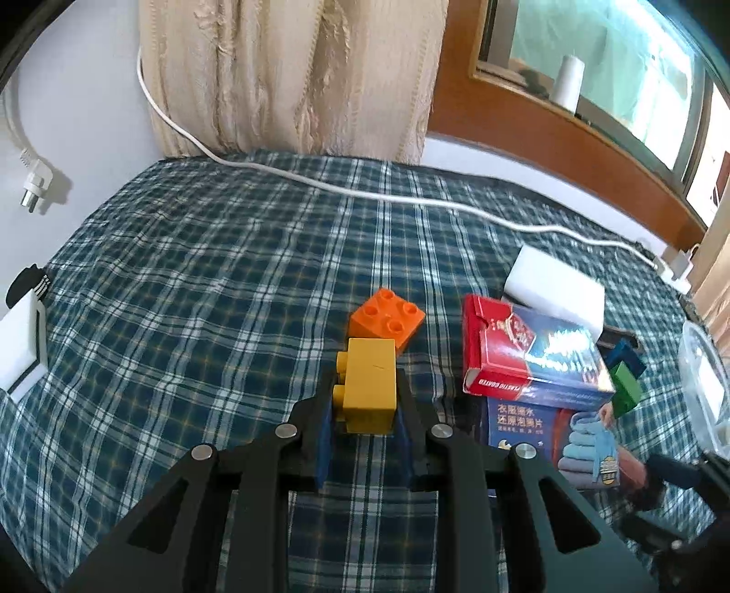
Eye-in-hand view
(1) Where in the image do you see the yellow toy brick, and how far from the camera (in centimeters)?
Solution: (367, 385), 10.0 cm
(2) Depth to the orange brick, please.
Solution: 15.3 cm.
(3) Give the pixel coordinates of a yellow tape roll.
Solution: I can't tell, because I don't see any yellow tape roll.
